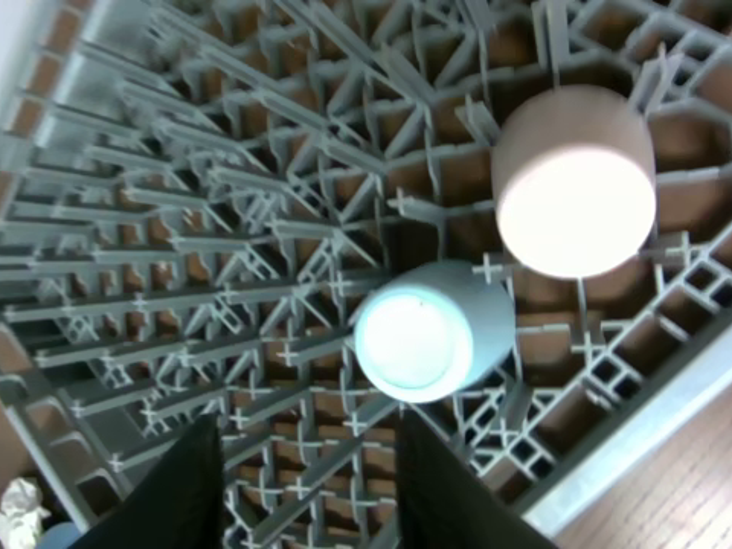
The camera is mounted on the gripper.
The distance from the camera to point [706, 296] is 266 mm.
The distance from the camera to point [235, 433] is 381 mm.
The distance from the camera to point [603, 128] is 201 mm.
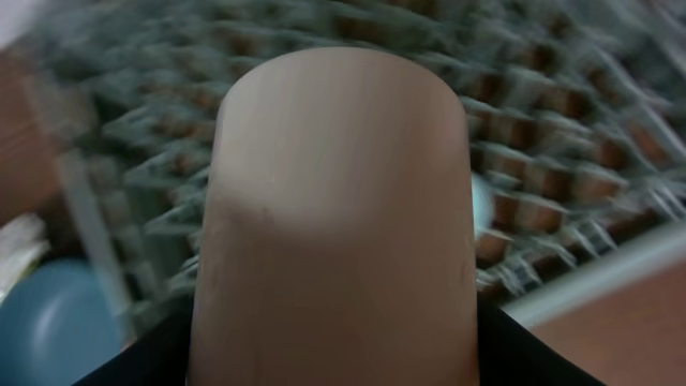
The distance from the camera to point [294, 109] is 70 mm.
The distance from the camera to point [253, 301] is 63 mm.
The distance from the camera to point [565, 95] is 305 mm.
